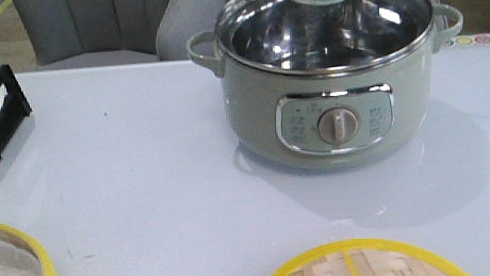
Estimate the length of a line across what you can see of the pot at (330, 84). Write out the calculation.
Real size ≈ 25.3 cm
Opposite edges: (217, 21), (426, 108)
Size in pixels = √((426 − 217)² + (108 − 21)²) = 226 px
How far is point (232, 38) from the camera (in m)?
0.583
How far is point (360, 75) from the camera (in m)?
0.503
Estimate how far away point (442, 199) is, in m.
0.556
